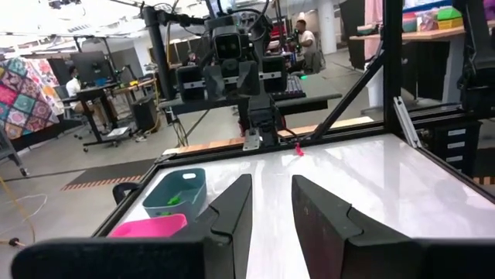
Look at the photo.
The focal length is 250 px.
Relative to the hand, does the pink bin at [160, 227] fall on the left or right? Left.
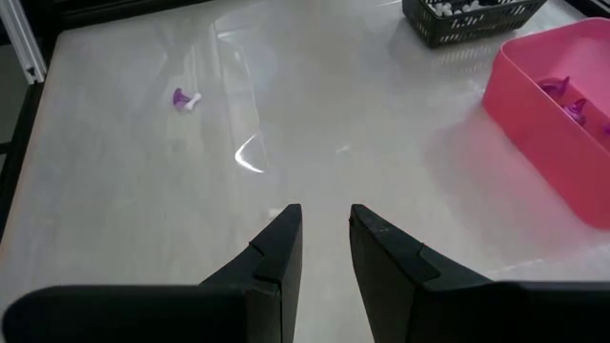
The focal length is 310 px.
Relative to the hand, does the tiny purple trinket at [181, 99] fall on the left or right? Left.
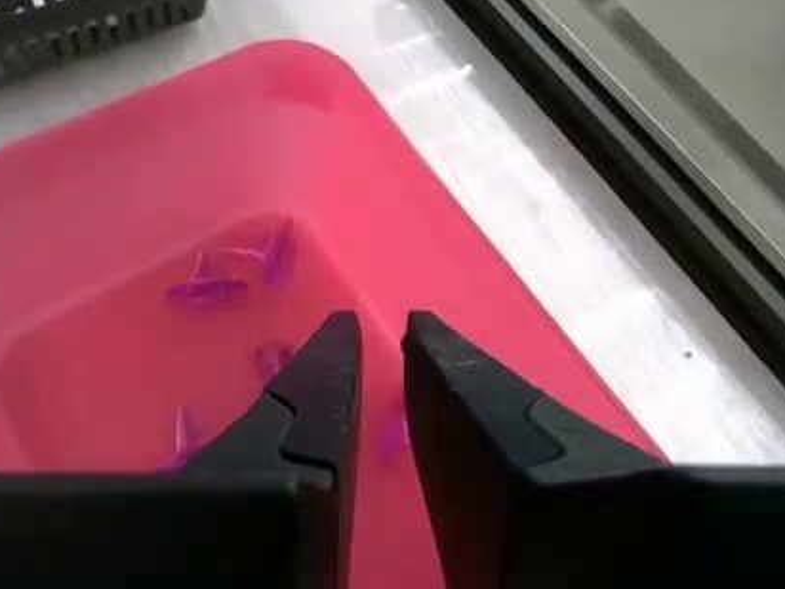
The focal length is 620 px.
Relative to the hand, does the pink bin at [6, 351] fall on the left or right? Left.
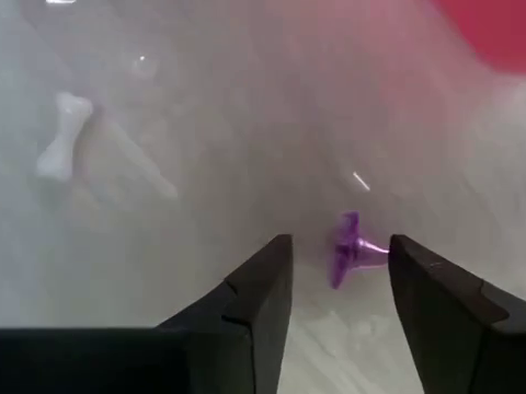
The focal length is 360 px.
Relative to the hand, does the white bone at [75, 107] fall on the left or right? Left.
